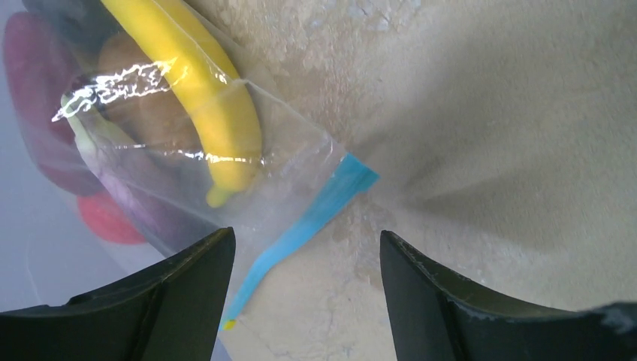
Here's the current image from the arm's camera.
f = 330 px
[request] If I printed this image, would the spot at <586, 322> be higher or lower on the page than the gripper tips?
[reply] lower
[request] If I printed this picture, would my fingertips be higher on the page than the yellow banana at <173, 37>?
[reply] no
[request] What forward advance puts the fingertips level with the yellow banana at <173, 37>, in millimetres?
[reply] 89 mm
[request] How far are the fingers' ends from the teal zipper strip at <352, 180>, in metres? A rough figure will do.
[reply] 0.05 m
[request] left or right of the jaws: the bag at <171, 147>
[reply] left
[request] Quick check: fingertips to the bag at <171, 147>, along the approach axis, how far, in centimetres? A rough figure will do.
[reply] 6 cm
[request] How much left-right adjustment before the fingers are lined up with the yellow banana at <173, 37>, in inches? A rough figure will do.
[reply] left 3 in
